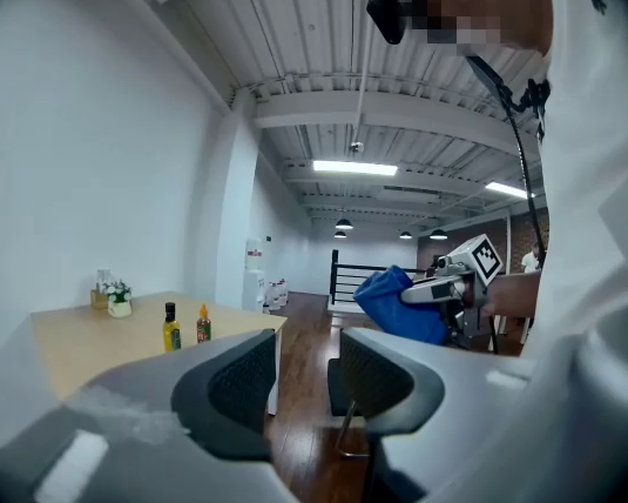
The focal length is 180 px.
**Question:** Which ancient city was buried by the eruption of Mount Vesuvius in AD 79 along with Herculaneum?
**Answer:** Pompeii

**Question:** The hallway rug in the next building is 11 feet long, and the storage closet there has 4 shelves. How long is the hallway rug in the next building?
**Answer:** 11 feet

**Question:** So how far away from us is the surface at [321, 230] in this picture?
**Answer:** 499 centimeters

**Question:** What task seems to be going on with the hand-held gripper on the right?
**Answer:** Picking up or moving a blue cloth-like item

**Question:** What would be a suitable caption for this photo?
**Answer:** A gripper's view of a bright room with a wooden table, while another gripper holds something blue.

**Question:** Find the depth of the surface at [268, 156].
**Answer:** 261 centimeters

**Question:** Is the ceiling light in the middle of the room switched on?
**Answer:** Yes, the ceiling light is on.

